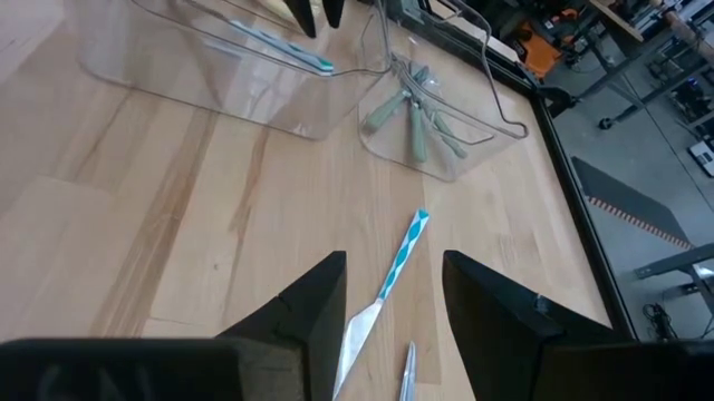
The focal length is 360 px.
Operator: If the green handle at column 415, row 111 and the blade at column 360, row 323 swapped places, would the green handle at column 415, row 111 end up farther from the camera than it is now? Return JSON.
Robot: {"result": "no"}
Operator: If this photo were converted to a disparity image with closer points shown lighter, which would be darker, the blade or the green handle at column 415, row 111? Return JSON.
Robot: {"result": "the green handle"}
